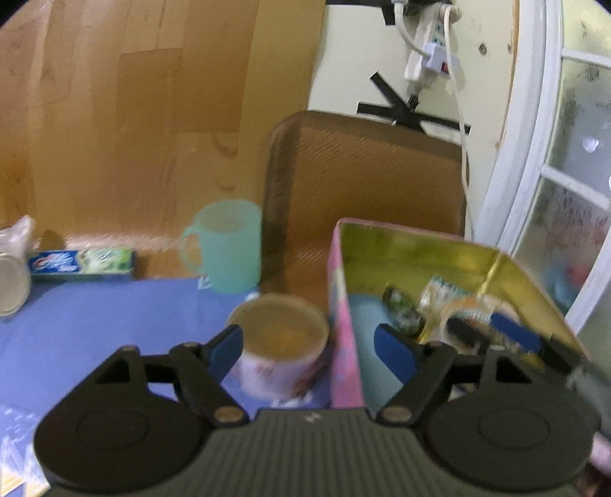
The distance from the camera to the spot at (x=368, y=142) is 0.367 meters.
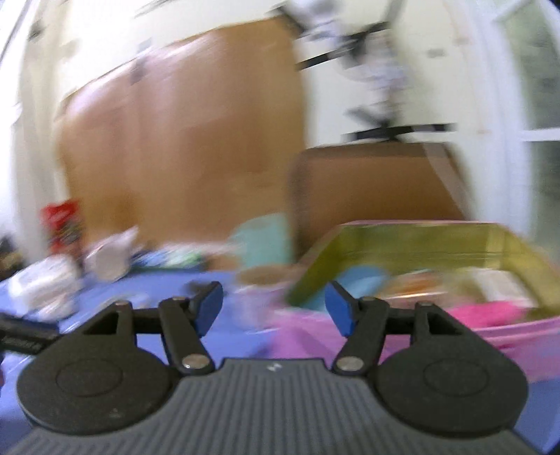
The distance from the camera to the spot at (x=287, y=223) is 0.512 meters.
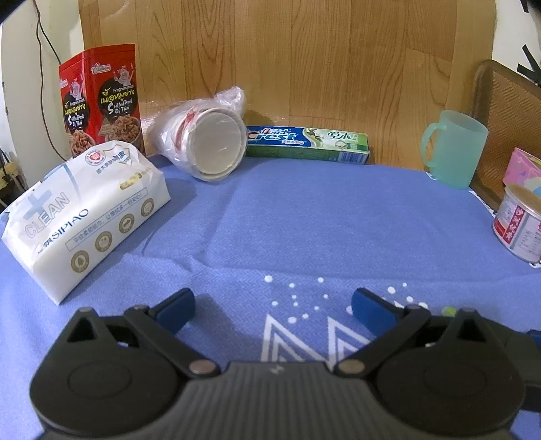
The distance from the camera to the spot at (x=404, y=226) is 0.209 meters.
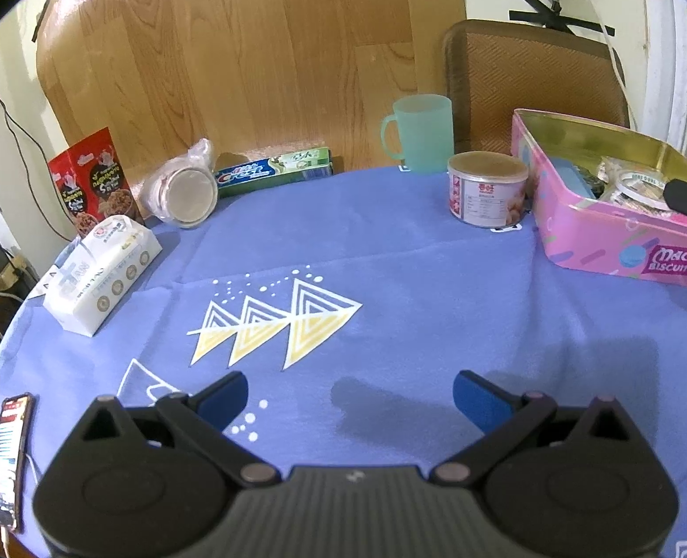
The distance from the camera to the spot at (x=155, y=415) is 0.079 meters.
